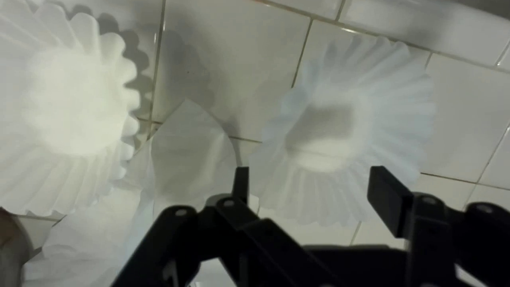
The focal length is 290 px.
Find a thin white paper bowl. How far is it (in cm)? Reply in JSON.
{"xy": [69, 126], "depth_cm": 24.6}
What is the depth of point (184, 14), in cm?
22.5
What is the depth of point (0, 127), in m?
0.227
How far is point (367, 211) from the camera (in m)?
0.266
